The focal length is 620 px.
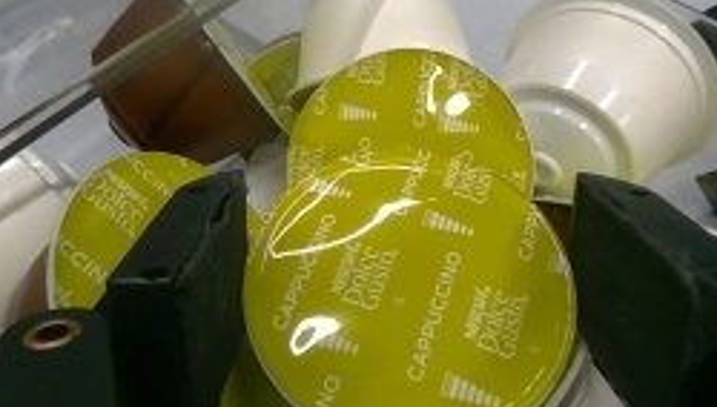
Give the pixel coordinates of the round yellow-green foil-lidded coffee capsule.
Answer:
[405,302]

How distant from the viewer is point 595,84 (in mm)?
142

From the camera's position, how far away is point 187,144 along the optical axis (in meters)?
0.15

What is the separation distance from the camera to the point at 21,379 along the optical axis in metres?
0.06

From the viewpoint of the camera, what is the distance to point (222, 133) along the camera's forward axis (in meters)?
0.15

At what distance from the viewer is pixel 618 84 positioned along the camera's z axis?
0.468ft

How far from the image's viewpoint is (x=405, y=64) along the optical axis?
13.6 cm

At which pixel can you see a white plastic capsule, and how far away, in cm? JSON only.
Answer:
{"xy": [612, 81], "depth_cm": 14.3}

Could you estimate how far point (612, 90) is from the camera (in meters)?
0.14

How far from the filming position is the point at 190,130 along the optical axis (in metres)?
0.15

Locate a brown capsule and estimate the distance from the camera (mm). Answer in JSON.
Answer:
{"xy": [184, 75], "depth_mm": 143}
